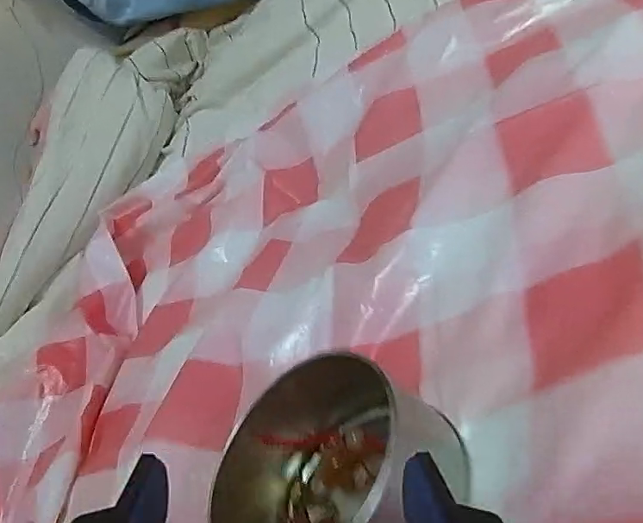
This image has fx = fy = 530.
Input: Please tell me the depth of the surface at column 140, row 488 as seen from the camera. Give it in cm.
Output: about 9.9 cm
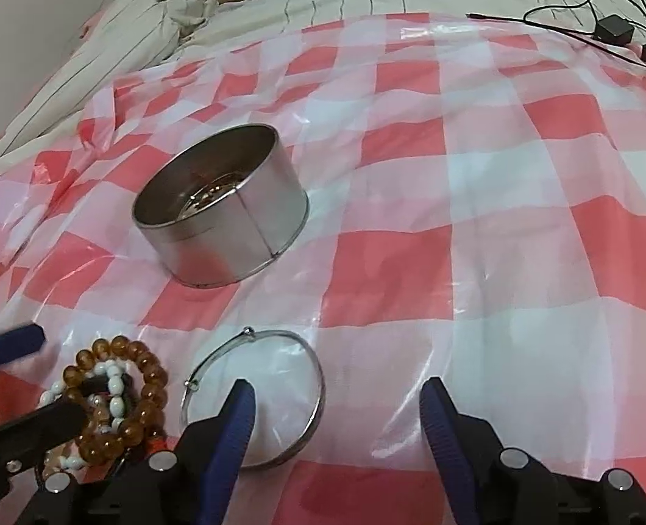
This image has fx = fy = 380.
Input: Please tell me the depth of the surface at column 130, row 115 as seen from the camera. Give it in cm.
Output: about 46.2 cm
